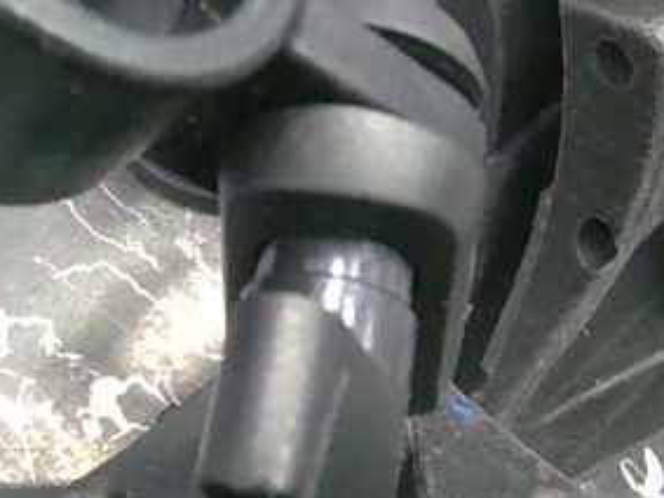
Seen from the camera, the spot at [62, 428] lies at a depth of 13.7 inches.
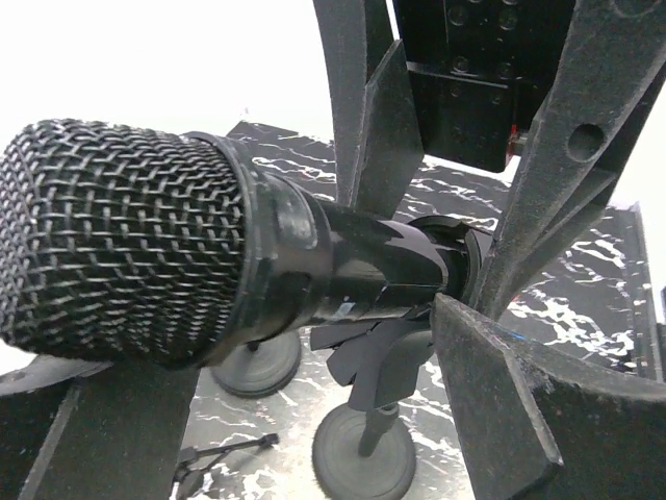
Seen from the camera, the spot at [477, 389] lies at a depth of 4.2 inches.
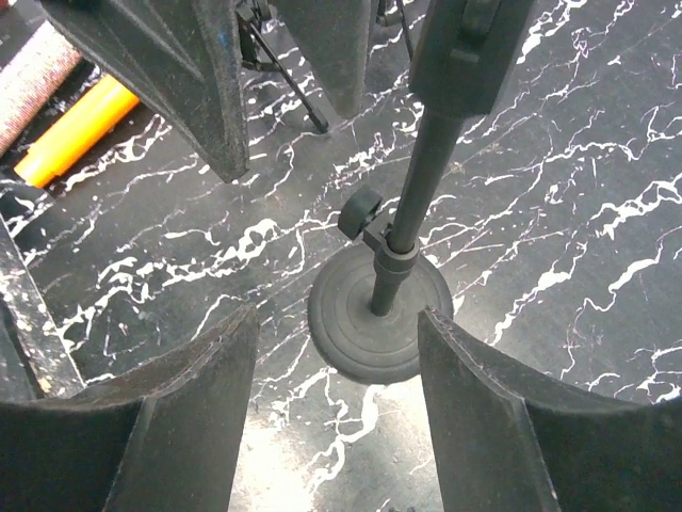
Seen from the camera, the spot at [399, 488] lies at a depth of 11.8 inches.
